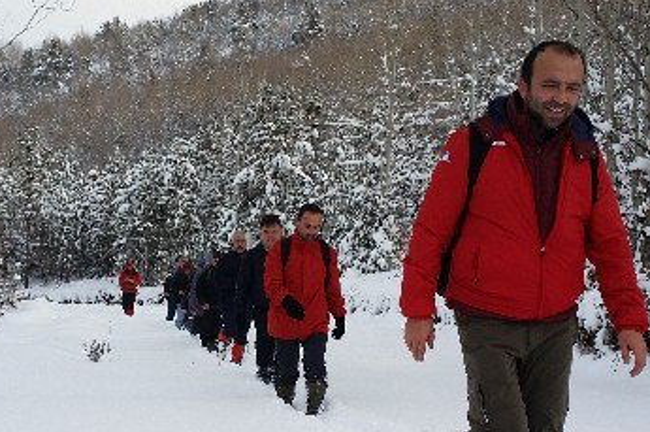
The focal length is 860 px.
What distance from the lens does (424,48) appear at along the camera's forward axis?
124 feet

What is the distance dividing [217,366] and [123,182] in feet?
193

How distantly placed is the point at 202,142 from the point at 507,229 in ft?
212

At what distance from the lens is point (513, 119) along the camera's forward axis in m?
3.49

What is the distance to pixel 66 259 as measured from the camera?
241 ft

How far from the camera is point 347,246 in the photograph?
3811 centimetres

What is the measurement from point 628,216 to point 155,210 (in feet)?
174

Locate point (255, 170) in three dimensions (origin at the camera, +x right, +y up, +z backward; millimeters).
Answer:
(-3714, 2364, -45946)

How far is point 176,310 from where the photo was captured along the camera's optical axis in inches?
867

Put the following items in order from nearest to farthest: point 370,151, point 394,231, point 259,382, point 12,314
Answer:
point 259,382
point 12,314
point 394,231
point 370,151

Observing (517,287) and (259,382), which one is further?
(259,382)

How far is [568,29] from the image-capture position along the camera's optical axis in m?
27.9

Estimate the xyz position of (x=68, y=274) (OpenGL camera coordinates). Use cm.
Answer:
(-2260, -514, -7485)

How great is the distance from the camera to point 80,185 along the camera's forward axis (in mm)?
72877

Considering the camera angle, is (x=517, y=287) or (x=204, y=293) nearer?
(x=517, y=287)

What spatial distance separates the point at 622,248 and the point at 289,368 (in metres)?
4.68

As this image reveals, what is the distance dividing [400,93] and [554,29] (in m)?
11.3

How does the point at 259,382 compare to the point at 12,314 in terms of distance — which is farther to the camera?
the point at 12,314

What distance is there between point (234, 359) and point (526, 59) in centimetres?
878

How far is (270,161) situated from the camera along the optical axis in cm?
4515

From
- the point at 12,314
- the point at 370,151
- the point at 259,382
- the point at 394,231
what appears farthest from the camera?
the point at 370,151

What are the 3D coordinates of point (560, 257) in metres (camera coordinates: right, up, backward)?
(0.93, -0.17, -3.48)

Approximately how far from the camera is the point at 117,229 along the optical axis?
66221 millimetres
